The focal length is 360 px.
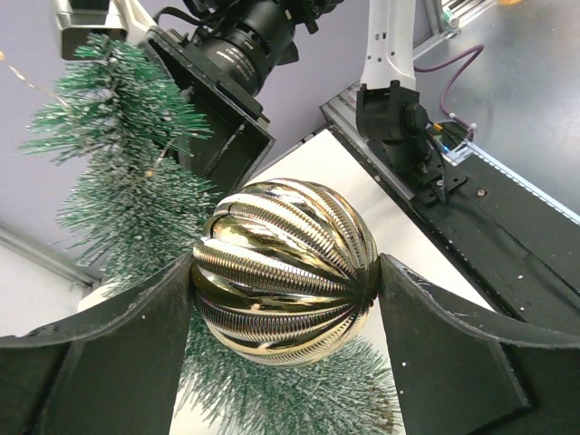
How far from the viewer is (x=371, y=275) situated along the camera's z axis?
134mm

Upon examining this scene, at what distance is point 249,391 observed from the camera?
214 mm

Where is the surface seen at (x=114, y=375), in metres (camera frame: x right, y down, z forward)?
(-0.038, 0.033, 0.075)

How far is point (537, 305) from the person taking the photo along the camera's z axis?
372mm

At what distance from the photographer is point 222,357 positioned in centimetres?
20.4

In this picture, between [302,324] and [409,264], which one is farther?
[409,264]

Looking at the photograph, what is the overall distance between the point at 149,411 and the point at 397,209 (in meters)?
0.49

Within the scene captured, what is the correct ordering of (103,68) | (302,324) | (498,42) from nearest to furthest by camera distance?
(302,324), (103,68), (498,42)

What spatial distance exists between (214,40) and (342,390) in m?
0.29

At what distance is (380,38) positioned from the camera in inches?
17.85

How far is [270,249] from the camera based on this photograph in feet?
0.40

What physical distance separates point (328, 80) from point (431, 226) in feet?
1.45

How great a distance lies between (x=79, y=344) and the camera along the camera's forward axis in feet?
0.21

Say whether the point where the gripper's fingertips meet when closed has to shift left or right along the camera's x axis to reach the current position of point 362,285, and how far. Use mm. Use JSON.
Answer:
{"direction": "right", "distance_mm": 27}

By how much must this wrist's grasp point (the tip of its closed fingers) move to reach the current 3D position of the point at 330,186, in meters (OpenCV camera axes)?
(0.069, -0.079, 0.496)

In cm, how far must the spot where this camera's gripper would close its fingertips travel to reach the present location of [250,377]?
10.5

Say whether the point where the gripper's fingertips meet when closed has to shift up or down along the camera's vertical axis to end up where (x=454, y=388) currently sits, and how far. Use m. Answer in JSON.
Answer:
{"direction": "down", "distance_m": 0.019}

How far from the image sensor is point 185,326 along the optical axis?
12.3cm

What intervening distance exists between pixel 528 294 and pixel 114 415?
428 millimetres

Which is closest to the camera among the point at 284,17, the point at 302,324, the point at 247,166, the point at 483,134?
the point at 302,324

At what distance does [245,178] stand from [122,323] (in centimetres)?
17.2

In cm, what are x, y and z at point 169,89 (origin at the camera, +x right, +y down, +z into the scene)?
(-6.1, -6.4, 17.2)

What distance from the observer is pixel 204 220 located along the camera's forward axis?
0.658ft

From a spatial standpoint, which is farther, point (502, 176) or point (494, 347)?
point (502, 176)

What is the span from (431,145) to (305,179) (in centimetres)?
23.9

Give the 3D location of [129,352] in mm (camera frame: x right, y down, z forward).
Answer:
(-38, 31, 82)

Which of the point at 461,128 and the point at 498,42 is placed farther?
the point at 498,42
